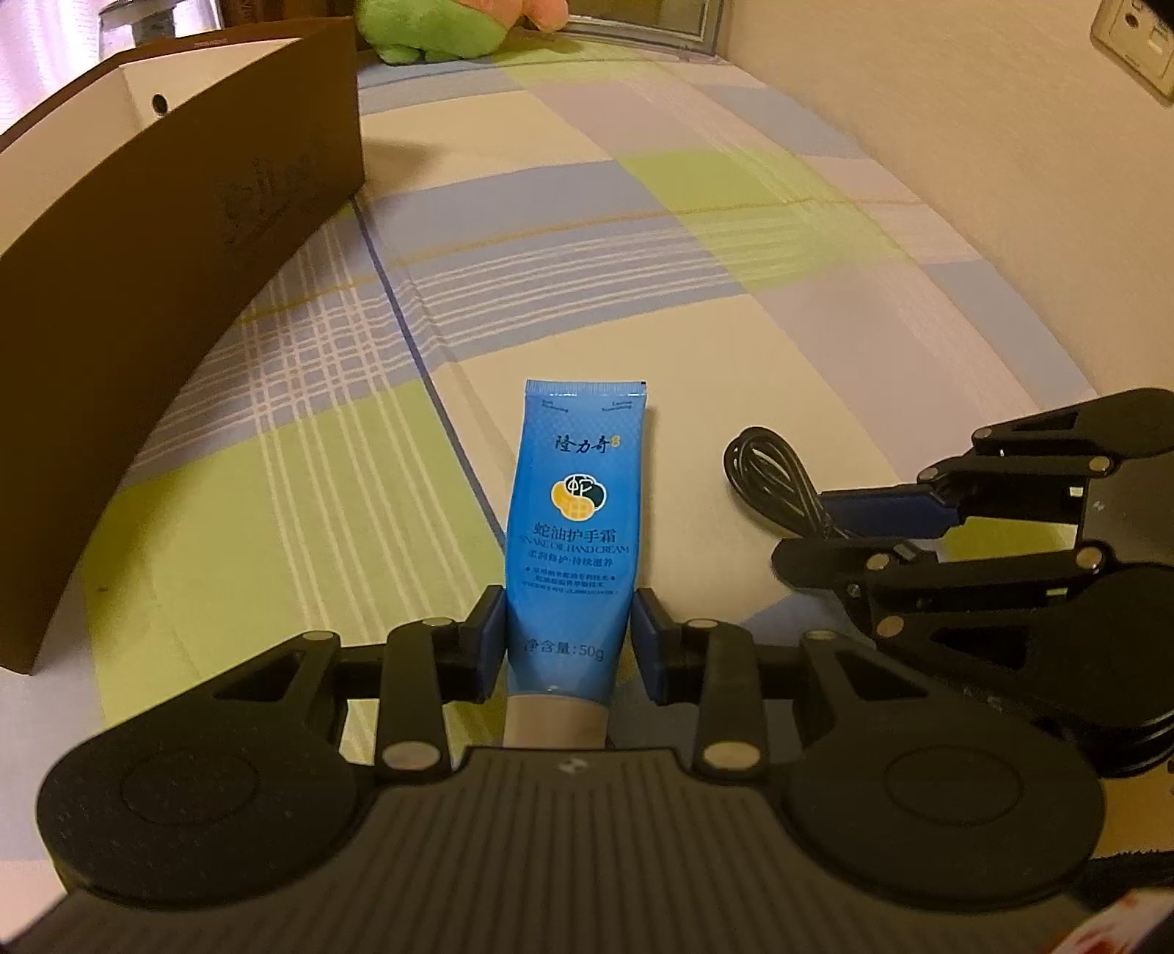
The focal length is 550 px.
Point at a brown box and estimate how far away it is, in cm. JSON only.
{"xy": [169, 294], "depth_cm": 17.7}
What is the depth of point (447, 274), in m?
0.256
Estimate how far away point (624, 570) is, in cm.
15.6
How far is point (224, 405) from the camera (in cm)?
20.6
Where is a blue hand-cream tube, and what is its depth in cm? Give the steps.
Location: (577, 529)
Edges: (505, 561), (637, 567)
Apparent size = √((637 - 505)² + (567 - 561)²) = 132 px
True size ≈ 3.9 cm
Depth = focal length × true size / apparent size = 550 × 3.9 / 132 = 16.2 cm
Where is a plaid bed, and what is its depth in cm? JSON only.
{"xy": [734, 309], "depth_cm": 26.4}
